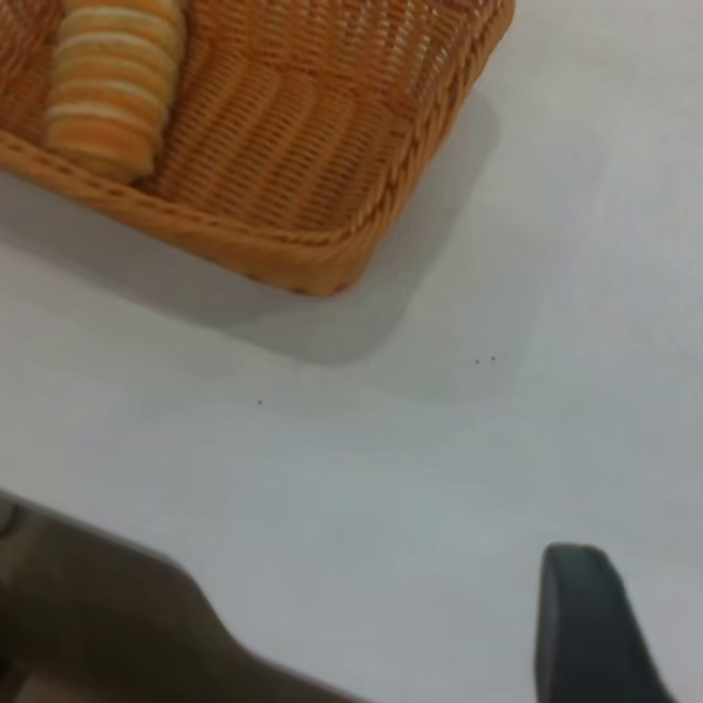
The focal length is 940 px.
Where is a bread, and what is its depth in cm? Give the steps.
Pixel: (119, 47)
Opposite edges: (53, 71), (174, 96)
Apparent span = √((174 - 53)² + (96 - 71)²) = 124 px
Actual span ≈ 6.0 cm
Distance from the camera = focal length × actual span / apparent span = 940 × 6.0 / 124 = 45.5 cm
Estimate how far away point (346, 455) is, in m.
0.444
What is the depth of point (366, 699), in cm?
39.7
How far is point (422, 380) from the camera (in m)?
0.461
